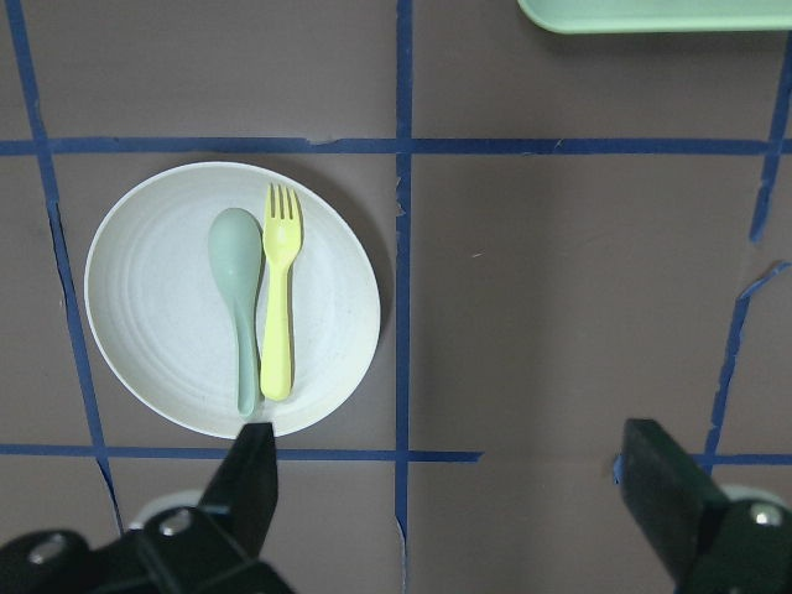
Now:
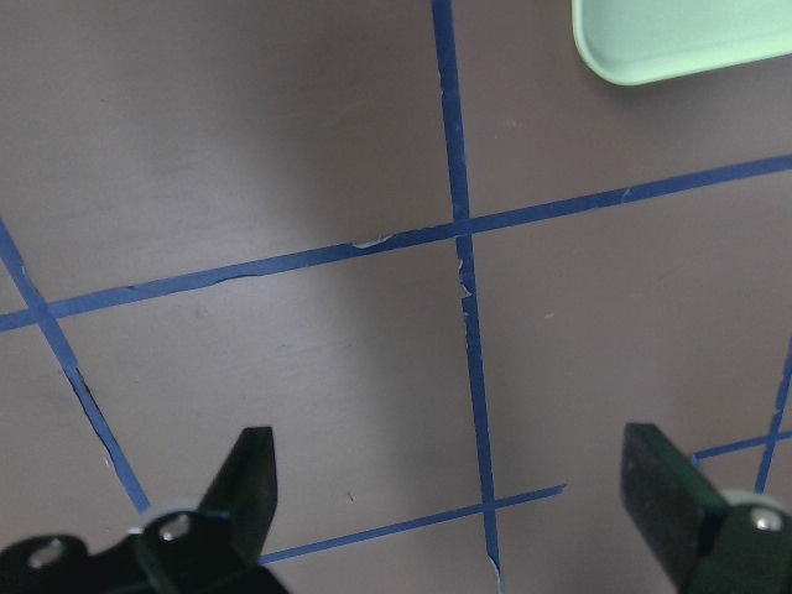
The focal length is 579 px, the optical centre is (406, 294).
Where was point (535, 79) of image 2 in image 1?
[480, 19]
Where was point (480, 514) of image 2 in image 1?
[393, 462]
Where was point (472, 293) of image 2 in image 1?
[406, 213]
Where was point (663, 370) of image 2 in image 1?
[590, 345]
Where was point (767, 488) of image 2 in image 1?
hidden
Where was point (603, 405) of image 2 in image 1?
[526, 368]
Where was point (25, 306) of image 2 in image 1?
[30, 137]
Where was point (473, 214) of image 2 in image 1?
[414, 135]
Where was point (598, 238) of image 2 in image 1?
[529, 184]
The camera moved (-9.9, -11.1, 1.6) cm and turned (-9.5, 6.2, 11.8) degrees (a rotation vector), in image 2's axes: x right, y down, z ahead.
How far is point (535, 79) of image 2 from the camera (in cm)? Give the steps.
Same point in image 1: (480, 19)
Lens distortion: small
Without the rotation = (480, 19) rotated by (9.5, -6.2, -11.8) degrees = (348, -112)
Disparity in y = -112 - 79 = -191 px
Pixels from centre = -112 - 294 = -406 px
Depth = (focal length × move down - pixels from centre × move ahead) / disparity = (579 × (-11.1) - (-406) × 1.6) / (-191) = (-6426.9 - (-649.6)) / (-191) = -5777.3 / (-191) = 30.2 cm
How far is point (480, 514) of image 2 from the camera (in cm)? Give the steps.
Same point in image 1: (393, 462)
Lens distortion: small
Without the rotation = (393, 462) rotated by (9.5, -6.2, -11.8) degrees = (356, 368)
Disparity in y = 368 - 514 = -146 px
Pixels from centre = 368 - 294 = 74 px
Depth = (focal length × move down - pixels from centre × move ahead) / disparity = (579 × (-11.1) - 74 × 1.6) / (-146) = (-6426.9 - 118.4) / (-146) = -6545.3 / (-146) = 44.8 cm
